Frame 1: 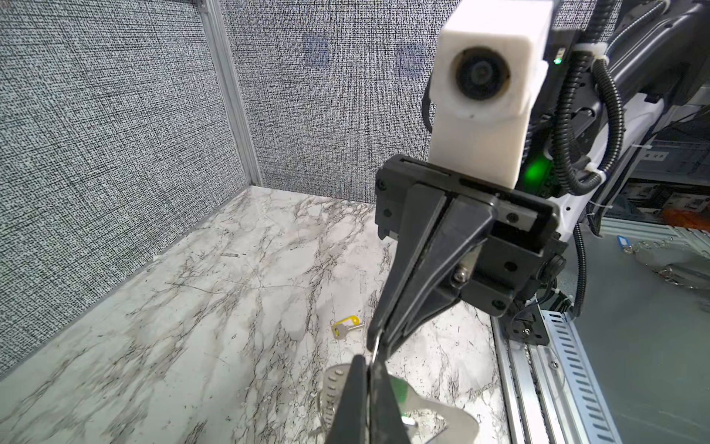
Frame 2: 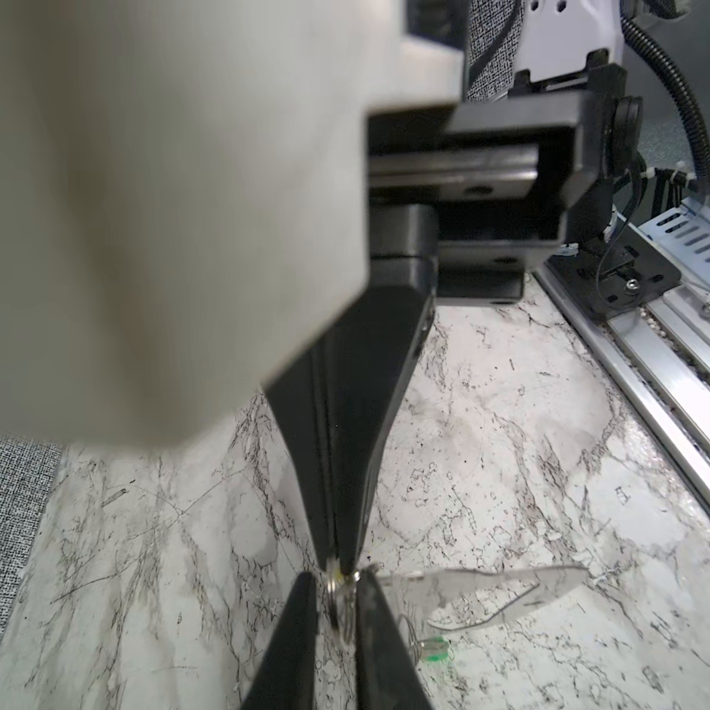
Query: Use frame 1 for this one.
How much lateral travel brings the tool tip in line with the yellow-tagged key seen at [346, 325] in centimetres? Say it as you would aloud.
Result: Left three centimetres
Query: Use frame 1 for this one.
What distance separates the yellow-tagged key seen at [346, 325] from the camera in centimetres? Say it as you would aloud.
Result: Forty-three centimetres
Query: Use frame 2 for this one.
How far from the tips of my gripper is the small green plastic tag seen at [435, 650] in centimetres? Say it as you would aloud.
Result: Twenty-three centimetres
